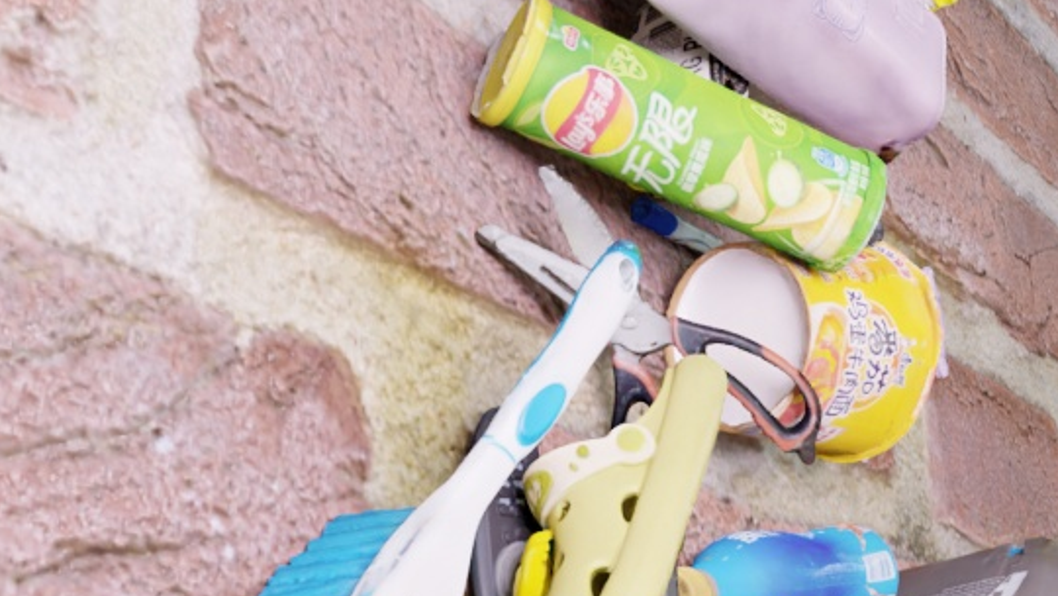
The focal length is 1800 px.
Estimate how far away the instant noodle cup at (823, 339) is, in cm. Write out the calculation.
Edges: (674, 343), (943, 343)
Actual span across the line of sight ≈ 15.7 cm
Span in pixels = 943 − 674 = 269 px
Distance from the camera = focal length × actual span ÷ span in pixels = 1800 × 15.7 ÷ 269 = 105.1 cm
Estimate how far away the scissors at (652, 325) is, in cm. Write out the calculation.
Edges: (476, 232), (815, 458)
Actual span across the line of sight ≈ 21.4 cm
Span in pixels = √((815 − 476)² + (458 − 232)²) = 407 px
Distance from the camera = focal length × actual span ÷ span in pixels = 1800 × 21.4 ÷ 407 = 94.6 cm
